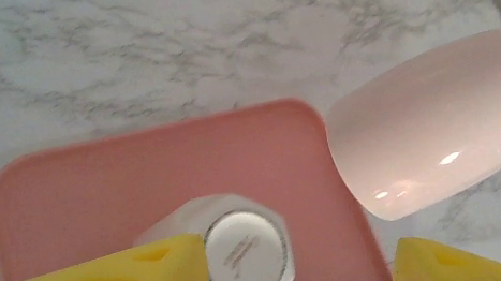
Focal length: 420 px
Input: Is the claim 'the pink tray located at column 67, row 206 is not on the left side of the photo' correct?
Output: no
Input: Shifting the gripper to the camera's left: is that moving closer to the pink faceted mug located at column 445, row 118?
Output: no
